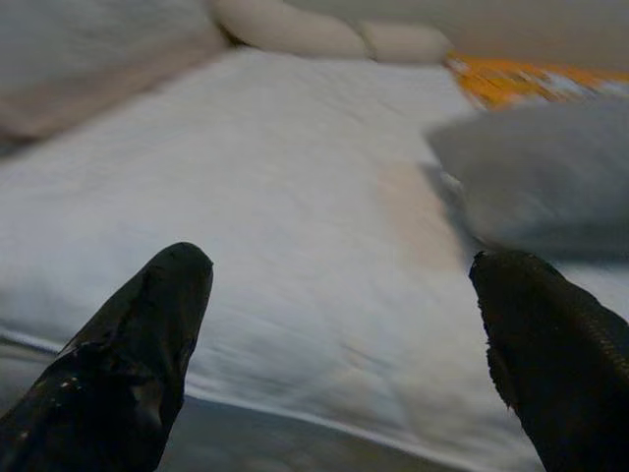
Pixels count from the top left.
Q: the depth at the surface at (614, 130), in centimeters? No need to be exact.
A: About 40 cm from the camera.
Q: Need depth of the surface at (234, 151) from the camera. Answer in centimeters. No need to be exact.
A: Roughly 62 cm.
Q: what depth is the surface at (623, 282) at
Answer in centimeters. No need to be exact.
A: 41 cm, roughly.
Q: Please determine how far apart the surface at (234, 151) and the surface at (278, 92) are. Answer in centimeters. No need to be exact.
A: roughly 32 cm
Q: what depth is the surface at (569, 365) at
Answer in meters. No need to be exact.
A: Somewhere near 0.07 m.
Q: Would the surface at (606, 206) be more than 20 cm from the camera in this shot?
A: yes
